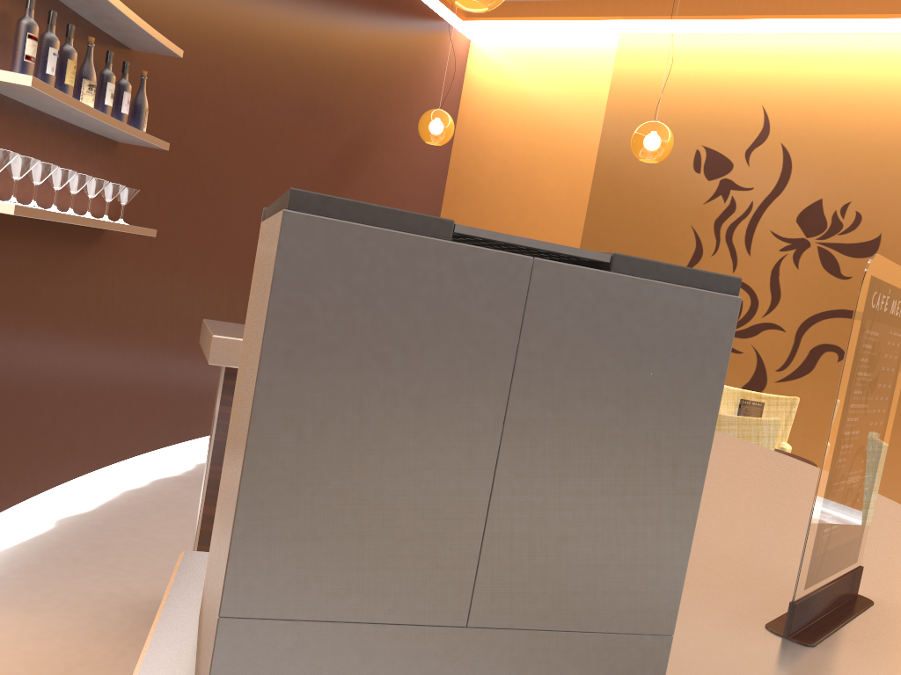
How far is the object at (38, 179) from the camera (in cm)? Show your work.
Opposite edges: (53, 164), (30, 206)
True size ≈ 18.2 cm
Size in pixels = √((53 - 30)² + (206 - 164)²) = 48 px
Focal length ≈ 780 px
Distance = focal length · true size / size in pixels = 780 · 18.2 / 48 = 295.8 cm
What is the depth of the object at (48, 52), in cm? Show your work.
Opposite edges: (53, 10), (44, 82)
True size ≈ 26.7 cm
Size in pixels = √((53 - 44)² + (82 - 10)²) = 73 px
Distance = focal length · true size / size in pixels = 780 · 26.7 / 73 = 285.3 cm
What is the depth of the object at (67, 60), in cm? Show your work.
Opposite edges: (73, 25), (62, 92)
True size ≈ 26.2 cm
Size in pixels = √((73 - 62)² + (92 - 25)²) = 68 px
Distance = focal length · true size / size in pixels = 780 · 26.2 / 68 = 300.5 cm
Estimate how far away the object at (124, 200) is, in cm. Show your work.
Opposite edges: (125, 185), (121, 224)
True size ≈ 18.4 cm
Size in pixels = √((125 - 121)² + (224 - 185)²) = 39 px
Distance = focal length · true size / size in pixels = 780 · 18.4 / 39 = 368.0 cm
